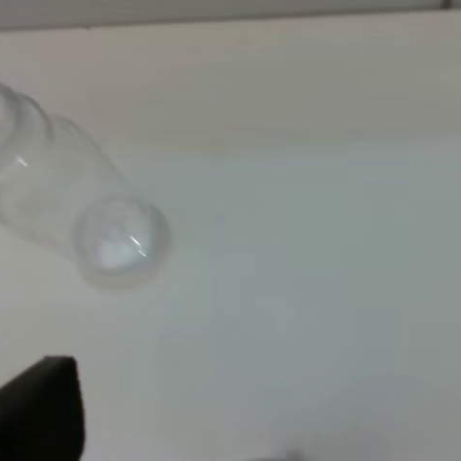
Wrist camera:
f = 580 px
How far ahead along the tool axis is the bottle near 70,197 from the TCP?
[A] 30.5 cm
[B] 49.8 cm
-> A
gripper to the bottle near 70,197: go left or go right?
[A] left
[B] right
-> A
